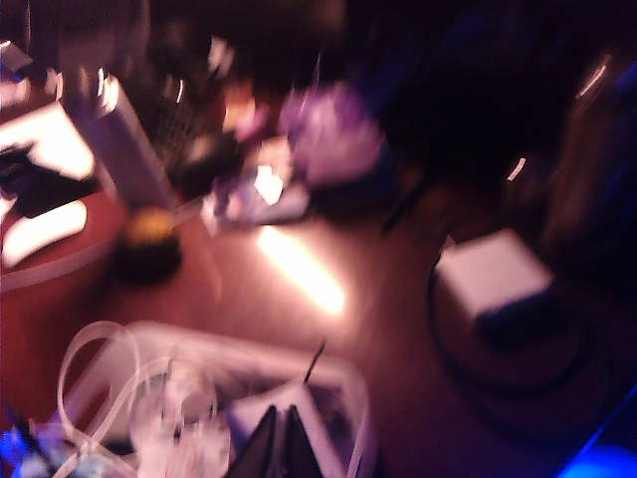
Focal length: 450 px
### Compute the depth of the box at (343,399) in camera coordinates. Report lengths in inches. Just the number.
13.1

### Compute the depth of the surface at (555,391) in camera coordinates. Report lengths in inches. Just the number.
14.7

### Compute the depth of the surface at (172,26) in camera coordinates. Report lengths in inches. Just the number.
34.3

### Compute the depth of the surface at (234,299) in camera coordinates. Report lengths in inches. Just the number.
19.9

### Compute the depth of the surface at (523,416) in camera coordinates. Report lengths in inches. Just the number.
14.3

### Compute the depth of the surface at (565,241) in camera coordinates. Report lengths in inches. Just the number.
18.0

